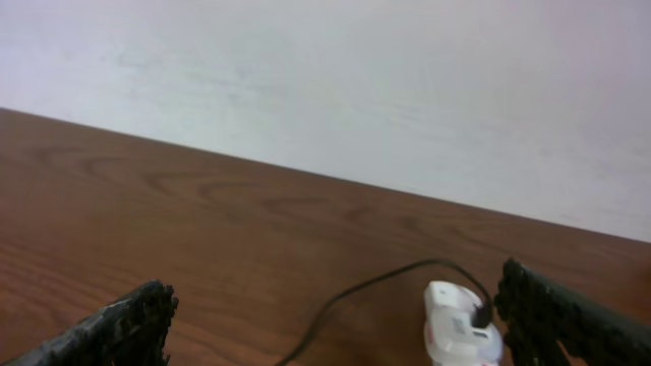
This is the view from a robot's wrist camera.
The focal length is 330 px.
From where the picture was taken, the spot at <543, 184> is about 54.7 centimeters away.
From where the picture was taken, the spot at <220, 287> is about 39.9 centimeters away.
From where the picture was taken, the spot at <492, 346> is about 32.1 centimeters away.
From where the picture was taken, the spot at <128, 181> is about 52.5 centimeters away.
